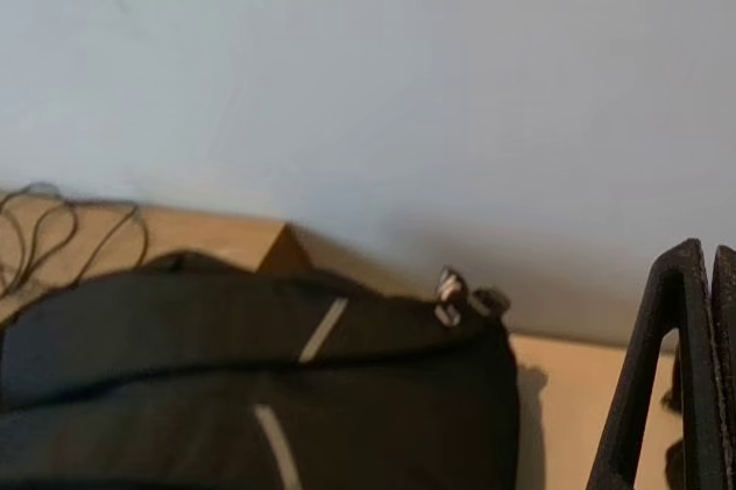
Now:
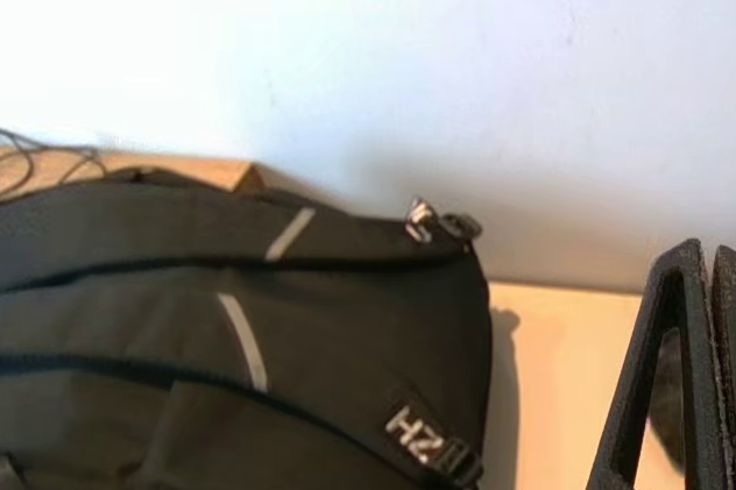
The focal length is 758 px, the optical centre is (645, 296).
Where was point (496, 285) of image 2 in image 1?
[524, 345]
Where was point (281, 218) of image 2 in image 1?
[313, 314]
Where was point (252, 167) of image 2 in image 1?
[286, 227]
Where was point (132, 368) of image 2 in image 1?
[175, 488]
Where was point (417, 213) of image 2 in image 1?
[446, 288]
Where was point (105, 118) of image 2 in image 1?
[143, 178]
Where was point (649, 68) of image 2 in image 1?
[678, 161]
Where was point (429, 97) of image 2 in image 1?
[457, 176]
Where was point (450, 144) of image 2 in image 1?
[478, 217]
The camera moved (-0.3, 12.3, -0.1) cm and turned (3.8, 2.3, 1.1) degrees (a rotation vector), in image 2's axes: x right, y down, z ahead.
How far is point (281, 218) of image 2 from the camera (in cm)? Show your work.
Same point in image 1: (313, 314)
Lens distortion: small
Corrected for the turn = (313, 314) rotated by (-3.8, -2.3, -1.1) degrees = (276, 372)
Shift in y = 372 - 218 = 154 px
Pixels from centre = 372 - 296 = 76 px
Depth = (focal length · move down - pixels from centre · move ahead) / shift = (758 · 12.3 - 76 · (-0.1)) / 154 = (9323.4 - (-7.6)) / 154 = 9331 / 154 = 60.6 cm
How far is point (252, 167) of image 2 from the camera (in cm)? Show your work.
Same point in image 1: (286, 227)
Lens distortion: small
Corrected for the turn = (286, 227) rotated by (-3.8, -2.3, -1.1) degrees = (249, 284)
Shift in y = 284 - 167 = 117 px
Pixels from centre = 284 - 296 = -12 px
Depth = (focal length · move down - pixels from centre · move ahead) / shift = (758 · 12.3 - (-12) · (-0.1)) / 117 = (9323.4 - 1.2) / 117 = 9322.2 / 117 = 79.7 cm
